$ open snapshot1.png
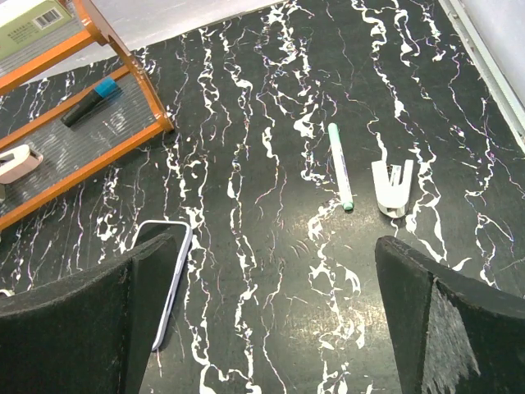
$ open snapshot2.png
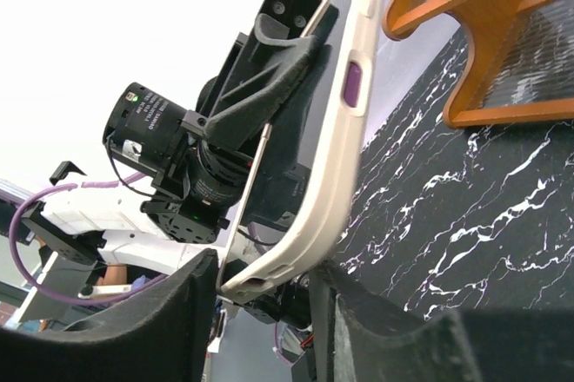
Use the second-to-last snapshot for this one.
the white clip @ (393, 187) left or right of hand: right
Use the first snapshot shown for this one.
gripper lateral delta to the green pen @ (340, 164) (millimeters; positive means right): 69
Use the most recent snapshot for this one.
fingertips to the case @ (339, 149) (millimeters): 65
